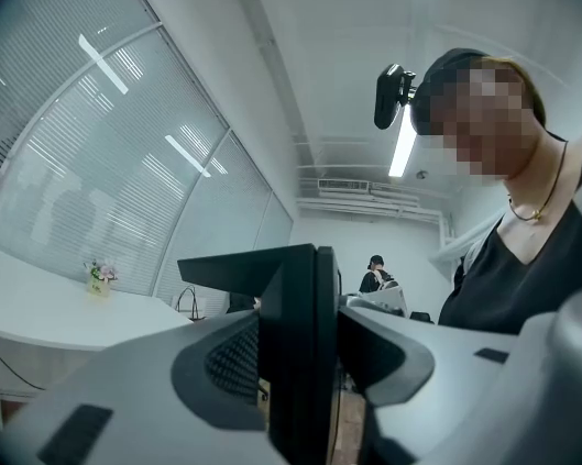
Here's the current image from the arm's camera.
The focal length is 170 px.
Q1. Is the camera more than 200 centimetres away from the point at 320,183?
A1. yep

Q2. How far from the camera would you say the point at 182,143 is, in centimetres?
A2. 100.9 centimetres from the camera.

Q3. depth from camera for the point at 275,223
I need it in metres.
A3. Estimated at 2.601 metres.

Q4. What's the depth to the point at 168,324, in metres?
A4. It's roughly 0.651 metres from the lens.

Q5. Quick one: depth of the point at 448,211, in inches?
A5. Around 98.9 inches.

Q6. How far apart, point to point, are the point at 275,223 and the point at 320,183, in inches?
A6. Estimated: 42.0 inches.

